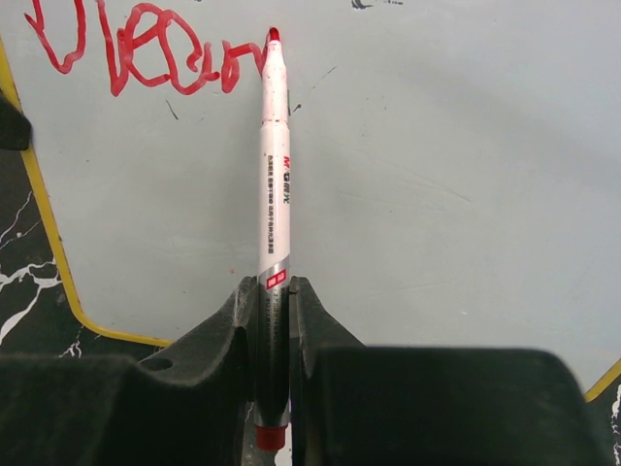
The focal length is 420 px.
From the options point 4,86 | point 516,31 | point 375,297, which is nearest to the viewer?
point 516,31

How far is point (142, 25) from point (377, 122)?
0.087m

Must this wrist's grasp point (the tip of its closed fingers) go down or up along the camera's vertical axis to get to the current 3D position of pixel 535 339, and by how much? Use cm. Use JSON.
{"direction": "down", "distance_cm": 3.4}

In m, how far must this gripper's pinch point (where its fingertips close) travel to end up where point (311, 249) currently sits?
0.044

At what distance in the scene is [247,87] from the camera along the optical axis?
0.148m

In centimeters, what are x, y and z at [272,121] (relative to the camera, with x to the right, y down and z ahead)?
(-1.2, -3.5, 13.2)

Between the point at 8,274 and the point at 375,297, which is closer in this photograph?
the point at 375,297

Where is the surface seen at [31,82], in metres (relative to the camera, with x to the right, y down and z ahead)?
(-0.105, -0.057, 0.154)

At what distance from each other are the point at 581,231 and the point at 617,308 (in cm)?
5.2

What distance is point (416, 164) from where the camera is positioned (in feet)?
0.525

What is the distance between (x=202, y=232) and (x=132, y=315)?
0.077 meters

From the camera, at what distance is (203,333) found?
0.092 metres

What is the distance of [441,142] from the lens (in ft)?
0.506

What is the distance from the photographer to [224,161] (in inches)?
6.54

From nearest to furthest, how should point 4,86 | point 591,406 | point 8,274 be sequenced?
point 591,406
point 4,86
point 8,274

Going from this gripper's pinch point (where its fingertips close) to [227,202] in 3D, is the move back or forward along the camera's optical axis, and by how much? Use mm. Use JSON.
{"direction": "forward", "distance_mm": 29}

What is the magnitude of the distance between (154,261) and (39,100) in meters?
0.084

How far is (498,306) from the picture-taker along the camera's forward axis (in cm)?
20.2

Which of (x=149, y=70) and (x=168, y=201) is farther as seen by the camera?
(x=168, y=201)

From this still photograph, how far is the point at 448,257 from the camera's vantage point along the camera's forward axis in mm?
186

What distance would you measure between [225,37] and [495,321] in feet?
0.576

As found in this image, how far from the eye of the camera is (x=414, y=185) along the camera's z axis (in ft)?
0.544

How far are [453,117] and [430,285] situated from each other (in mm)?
81

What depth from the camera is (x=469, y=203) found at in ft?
0.554

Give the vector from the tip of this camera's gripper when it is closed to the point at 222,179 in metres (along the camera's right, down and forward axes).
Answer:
(-0.023, -0.041, 0.022)

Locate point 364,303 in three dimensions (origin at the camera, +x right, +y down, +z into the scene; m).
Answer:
(0.026, 0.035, 0.208)

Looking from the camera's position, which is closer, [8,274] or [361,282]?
[361,282]
